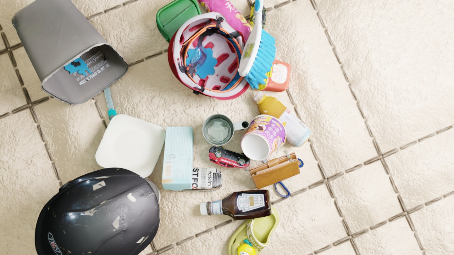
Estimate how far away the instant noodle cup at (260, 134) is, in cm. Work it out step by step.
Edges: (243, 152), (280, 121)
Physical size ≈ 13.0 cm
Apparent size = √((280 − 243)² + (152 − 121)²) = 48 px
Focal length ≈ 330 px
Depth = focal length × physical size ÷ apparent size = 330 × 13.0 ÷ 48 = 89.4 cm
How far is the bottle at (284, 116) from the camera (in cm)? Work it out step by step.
Edges: (256, 93), (305, 142)
Physical size ≈ 19.5 cm
Apparent size = √((305 − 256)² + (142 − 93)²) = 69 px
Depth = focal length × physical size ÷ apparent size = 330 × 19.5 ÷ 69 = 93.3 cm
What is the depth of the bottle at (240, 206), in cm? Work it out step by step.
Edges: (200, 209), (270, 202)
Physical size ≈ 19.6 cm
Apparent size = √((270 − 200)² + (209 − 202)²) = 70 px
Depth = focal length × physical size ÷ apparent size = 330 × 19.6 ÷ 70 = 92.4 cm
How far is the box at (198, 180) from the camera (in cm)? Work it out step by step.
Edges: (167, 189), (218, 189)
Physical size ≈ 14.6 cm
Apparent size = 218 − 167 = 51 px
Depth = focal length × physical size ÷ apparent size = 330 × 14.6 ÷ 51 = 94.5 cm
